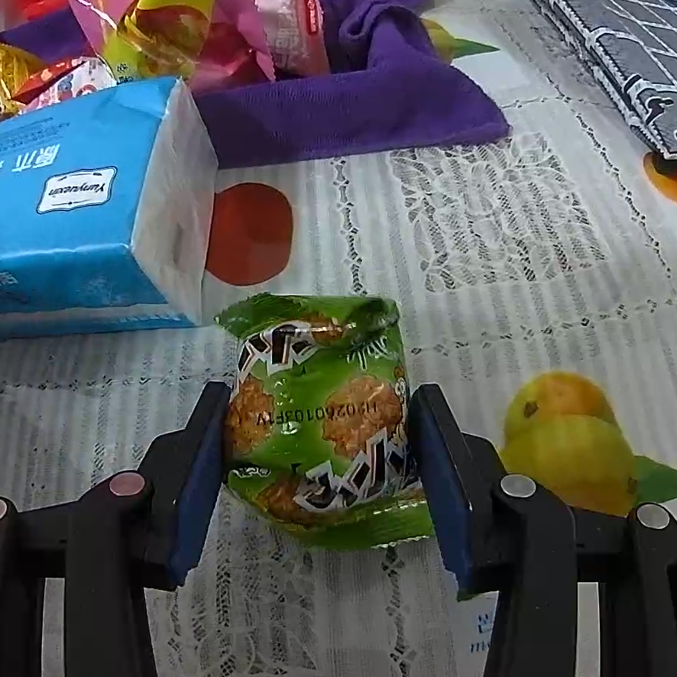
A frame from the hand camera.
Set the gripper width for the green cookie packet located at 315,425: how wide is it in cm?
about 4.2 cm

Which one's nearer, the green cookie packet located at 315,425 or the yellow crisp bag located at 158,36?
the green cookie packet

